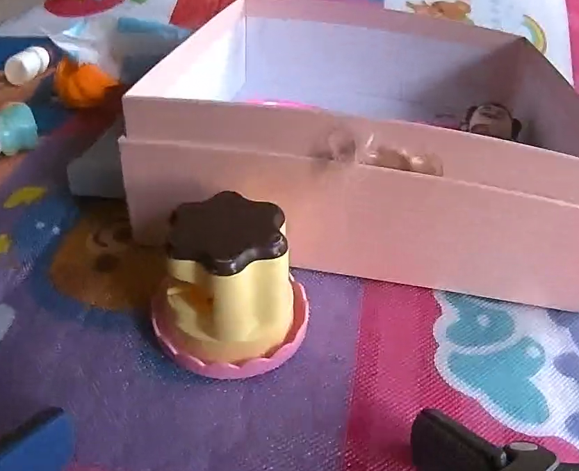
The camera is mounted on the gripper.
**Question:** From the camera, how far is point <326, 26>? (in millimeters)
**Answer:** around 328 mm

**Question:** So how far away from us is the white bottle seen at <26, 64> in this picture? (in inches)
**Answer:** around 14.4 in

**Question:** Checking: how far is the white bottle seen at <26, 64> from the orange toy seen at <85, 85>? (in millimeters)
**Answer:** around 107 mm

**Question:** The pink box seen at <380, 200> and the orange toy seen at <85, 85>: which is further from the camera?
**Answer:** the orange toy

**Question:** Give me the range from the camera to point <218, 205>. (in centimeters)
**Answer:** around 16.4 cm

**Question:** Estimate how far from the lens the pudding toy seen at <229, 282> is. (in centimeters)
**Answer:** around 14.6 cm

